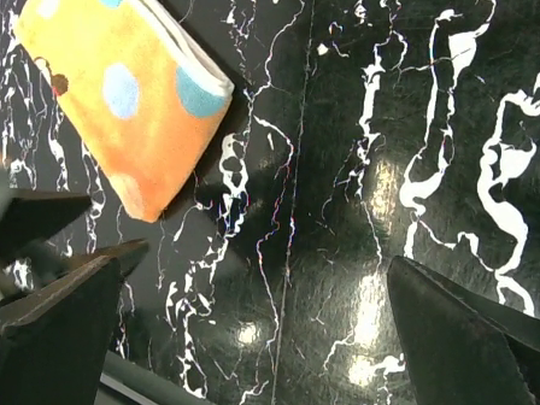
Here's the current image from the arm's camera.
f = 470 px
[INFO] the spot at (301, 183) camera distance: 29.7cm.
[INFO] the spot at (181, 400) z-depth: 37.4cm.
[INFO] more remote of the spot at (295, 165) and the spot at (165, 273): The spot at (165, 273).
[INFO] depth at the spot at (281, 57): 30.0cm.
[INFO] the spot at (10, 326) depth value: 9.0cm.
